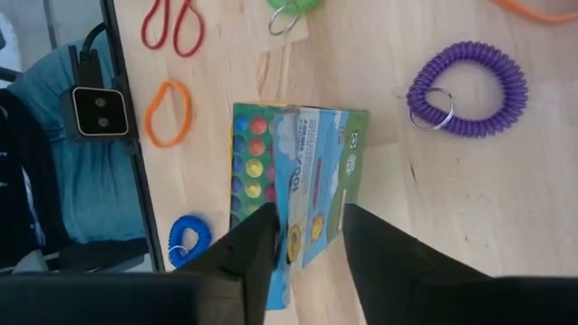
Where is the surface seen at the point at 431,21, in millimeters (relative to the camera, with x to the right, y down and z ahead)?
(79, -79, 159)

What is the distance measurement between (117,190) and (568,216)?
0.712 metres

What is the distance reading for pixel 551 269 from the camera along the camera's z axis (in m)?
0.148

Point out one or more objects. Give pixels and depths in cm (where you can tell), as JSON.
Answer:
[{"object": "orange band", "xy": [167, 114]}, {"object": "purple coil", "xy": [466, 88], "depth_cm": 15.5}, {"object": "blue coil", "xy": [189, 239], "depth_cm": 27.3}]

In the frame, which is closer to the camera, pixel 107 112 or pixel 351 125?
pixel 351 125

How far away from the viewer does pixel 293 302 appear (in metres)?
0.229

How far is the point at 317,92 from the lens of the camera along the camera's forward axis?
0.196 m

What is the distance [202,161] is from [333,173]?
14.7 cm

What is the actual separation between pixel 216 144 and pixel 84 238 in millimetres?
643

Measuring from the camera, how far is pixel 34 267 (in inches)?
26.20

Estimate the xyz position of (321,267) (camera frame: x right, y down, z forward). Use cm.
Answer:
(2.6, 7.5, 21.2)

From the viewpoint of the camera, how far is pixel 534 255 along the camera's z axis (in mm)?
151

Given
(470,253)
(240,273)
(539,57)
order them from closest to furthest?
1. (240,273)
2. (539,57)
3. (470,253)

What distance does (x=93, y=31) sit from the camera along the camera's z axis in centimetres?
28.5

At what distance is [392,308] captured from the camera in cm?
6.8

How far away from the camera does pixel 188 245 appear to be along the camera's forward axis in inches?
10.82

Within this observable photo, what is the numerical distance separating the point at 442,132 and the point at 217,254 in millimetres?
147

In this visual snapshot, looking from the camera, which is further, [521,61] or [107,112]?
[107,112]
